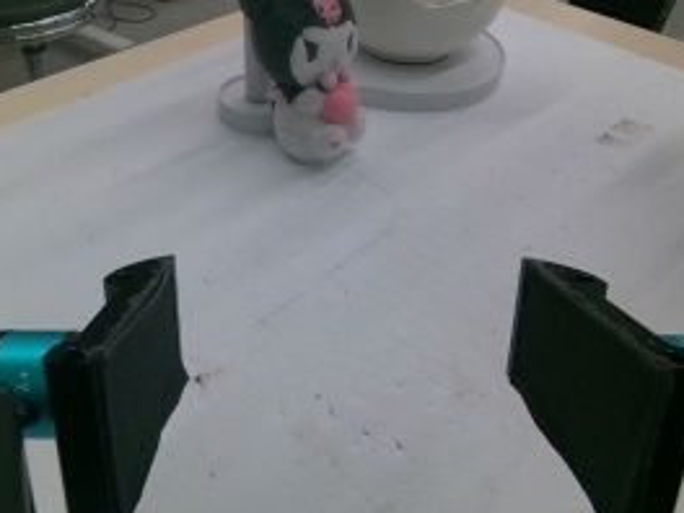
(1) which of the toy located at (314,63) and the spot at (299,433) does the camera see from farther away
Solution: Between the toy located at (314,63) and the spot at (299,433), the more distant from the lens is the toy located at (314,63).
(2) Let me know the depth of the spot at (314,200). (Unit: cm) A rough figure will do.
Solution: The spot at (314,200) sits 33 centimeters from the camera.
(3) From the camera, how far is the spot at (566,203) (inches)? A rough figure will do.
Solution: From the lens, the spot at (566,203) is about 14 inches away.
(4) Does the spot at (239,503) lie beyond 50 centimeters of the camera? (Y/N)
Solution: N
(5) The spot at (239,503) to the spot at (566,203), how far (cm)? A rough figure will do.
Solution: Between the spot at (239,503) and the spot at (566,203), the distance is 26 centimeters.
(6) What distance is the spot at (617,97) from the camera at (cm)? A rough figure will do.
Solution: Relative to the camera, the spot at (617,97) sits at a depth of 46 centimeters.
